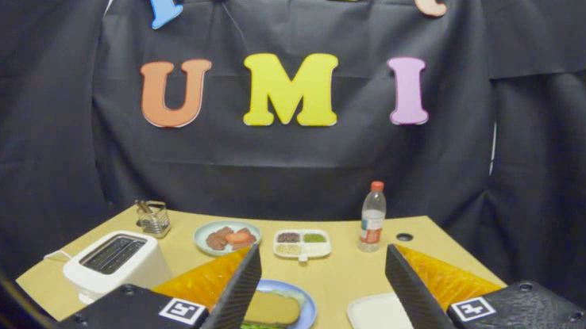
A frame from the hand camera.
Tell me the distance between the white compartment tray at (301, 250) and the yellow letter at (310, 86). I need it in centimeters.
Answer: 65.4 centimetres.
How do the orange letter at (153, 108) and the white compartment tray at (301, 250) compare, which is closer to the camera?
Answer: The white compartment tray.
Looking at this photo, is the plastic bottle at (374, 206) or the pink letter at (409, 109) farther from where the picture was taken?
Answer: The pink letter.
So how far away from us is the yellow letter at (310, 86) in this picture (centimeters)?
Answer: 93.9 centimetres.
